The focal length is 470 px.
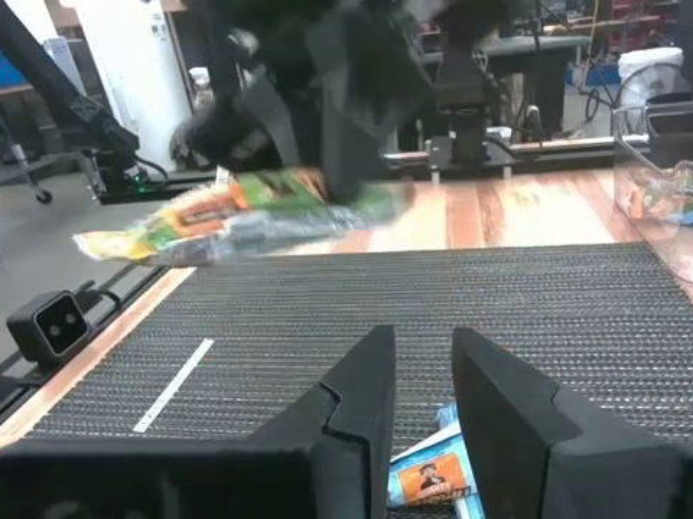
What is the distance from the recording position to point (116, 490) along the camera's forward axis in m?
0.038

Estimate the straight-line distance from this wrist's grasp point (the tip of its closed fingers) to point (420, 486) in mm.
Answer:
164

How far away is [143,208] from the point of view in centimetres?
88.8

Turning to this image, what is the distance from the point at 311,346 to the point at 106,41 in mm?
4183

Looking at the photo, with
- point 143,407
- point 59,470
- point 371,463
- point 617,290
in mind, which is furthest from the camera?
point 617,290

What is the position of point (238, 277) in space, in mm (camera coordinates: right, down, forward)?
(-118, 20, 533)

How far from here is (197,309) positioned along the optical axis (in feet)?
1.567

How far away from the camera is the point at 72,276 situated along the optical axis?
2.728 meters

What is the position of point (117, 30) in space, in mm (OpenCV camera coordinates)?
(-1779, -1785, 3786)

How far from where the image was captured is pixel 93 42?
3661mm

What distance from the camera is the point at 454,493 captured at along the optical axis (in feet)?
0.782

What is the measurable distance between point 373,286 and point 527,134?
0.487 metres

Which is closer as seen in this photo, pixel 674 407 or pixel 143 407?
pixel 674 407

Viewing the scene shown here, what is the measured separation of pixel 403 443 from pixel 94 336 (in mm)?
323

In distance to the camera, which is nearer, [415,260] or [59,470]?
[59,470]

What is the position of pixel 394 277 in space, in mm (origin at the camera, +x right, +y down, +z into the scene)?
(50, 18, 479)

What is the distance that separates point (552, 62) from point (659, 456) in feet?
4.506

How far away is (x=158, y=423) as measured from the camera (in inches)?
13.31

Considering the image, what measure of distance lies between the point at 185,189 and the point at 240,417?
61.2 cm

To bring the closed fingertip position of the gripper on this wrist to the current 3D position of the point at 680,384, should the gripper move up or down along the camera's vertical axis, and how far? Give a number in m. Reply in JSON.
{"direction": "down", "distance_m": 0.063}

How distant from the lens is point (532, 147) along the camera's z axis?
2.475 feet

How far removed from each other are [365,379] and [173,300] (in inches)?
18.35

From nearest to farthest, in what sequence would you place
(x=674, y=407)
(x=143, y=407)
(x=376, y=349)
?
(x=376, y=349) → (x=674, y=407) → (x=143, y=407)

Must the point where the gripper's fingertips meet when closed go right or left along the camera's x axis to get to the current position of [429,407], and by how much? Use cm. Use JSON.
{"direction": "right", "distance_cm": 3.7}

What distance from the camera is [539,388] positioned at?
0.072 m

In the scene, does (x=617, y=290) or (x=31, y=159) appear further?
(x=31, y=159)

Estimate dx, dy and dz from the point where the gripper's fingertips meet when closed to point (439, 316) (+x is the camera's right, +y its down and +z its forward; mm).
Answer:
(62, 30, 294)
